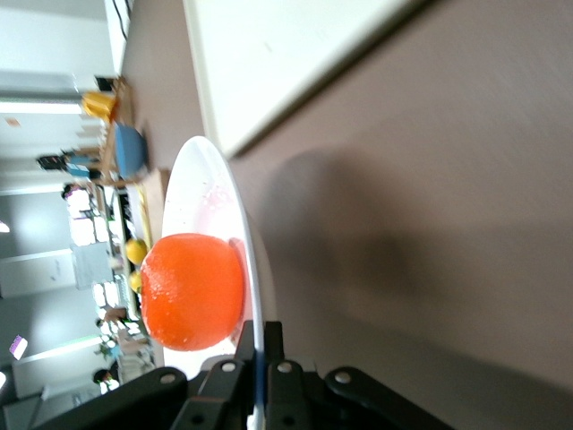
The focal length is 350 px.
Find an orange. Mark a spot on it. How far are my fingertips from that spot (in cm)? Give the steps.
Where the fingertips would meet: at (265, 342), depth ≈ 16.4 cm
Orange: at (192, 273), depth ≈ 19.1 cm
Ahead = object depth - fingertip depth = 19.1 - 16.4 = 2.7 cm
Right of the fingertips ≈ -4.3 cm
Down from the fingertips ≈ -2.8 cm
Straight-line distance = sqrt(ahead^2 + right^2 + down^2) = sqrt(2.7^2 + (-4.3)^2 + (-2.8)^2) = 5.8 cm
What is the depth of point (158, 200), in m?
0.686
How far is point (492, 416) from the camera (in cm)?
14.4
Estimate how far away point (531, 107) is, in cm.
11.8
